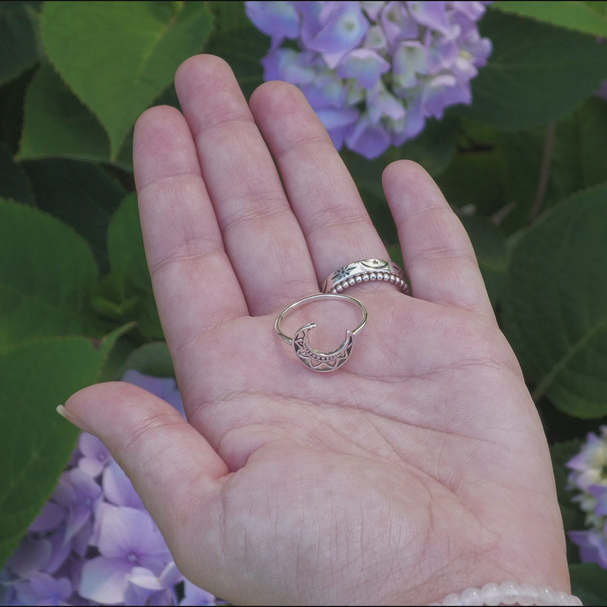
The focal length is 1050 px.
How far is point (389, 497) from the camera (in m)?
0.209
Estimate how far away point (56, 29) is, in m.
0.292
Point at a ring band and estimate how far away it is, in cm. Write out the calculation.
Position in the image: (365, 275)
Opposite edges: (324, 280), (404, 272)
Span in the image = √((404 - 324)² + (280 - 272)²) = 80 px
True span ≈ 2.0 cm
Depth = focal length · true span / span in the image = 1050 · 2.0 / 80 = 26.2 cm
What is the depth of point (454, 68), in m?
0.276
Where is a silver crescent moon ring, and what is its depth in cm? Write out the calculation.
Position in the image: (304, 333)
Opposite edges: (290, 345), (366, 321)
Span in the image = √((366 - 290)² + (345 - 321)²) = 80 px
True span ≈ 1.8 cm
Depth = focal length · true span / span in the image = 1050 · 1.8 / 80 = 23.6 cm
